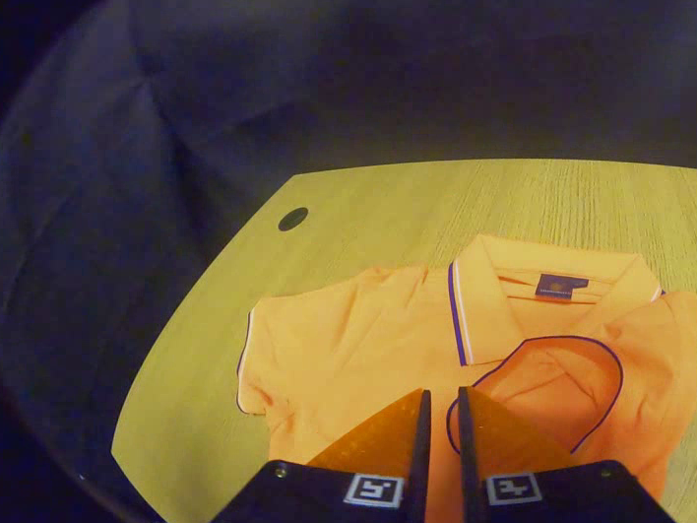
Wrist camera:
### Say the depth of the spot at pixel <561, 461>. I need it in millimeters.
about 62 mm

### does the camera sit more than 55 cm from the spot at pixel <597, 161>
nope

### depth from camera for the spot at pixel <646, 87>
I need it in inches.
about 7 in

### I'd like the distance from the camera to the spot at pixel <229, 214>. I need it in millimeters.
about 765 mm

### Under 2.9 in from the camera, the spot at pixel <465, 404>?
nope

